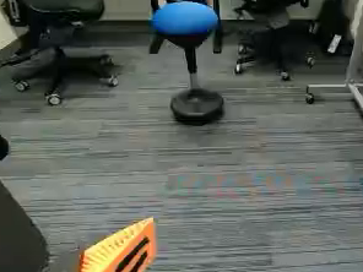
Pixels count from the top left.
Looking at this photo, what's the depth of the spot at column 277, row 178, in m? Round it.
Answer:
Around 1.32 metres.
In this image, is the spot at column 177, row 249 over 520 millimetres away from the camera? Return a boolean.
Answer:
true
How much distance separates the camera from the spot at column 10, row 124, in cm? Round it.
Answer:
It's roughly 202 centimetres from the lens.
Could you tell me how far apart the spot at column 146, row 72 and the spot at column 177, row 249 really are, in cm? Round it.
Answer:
Best guess: 159 centimetres.
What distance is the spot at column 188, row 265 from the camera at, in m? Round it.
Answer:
About 1.06 metres.
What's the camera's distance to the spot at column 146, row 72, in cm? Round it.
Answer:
Looks like 241 centimetres.
